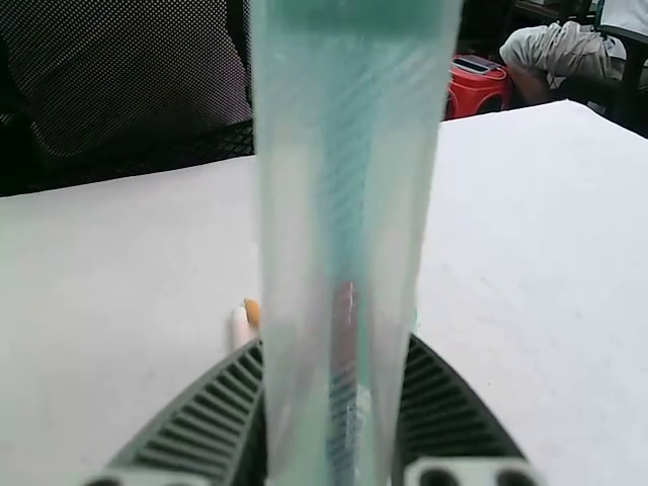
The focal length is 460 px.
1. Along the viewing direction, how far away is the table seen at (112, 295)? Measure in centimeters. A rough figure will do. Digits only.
35
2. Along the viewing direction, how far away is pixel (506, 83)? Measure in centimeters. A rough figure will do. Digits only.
164
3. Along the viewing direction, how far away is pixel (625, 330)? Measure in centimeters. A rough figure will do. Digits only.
35
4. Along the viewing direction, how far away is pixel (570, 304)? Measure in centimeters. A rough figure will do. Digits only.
37
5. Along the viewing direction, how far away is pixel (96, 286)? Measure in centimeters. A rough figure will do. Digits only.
36
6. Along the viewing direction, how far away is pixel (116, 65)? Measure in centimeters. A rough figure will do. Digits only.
54
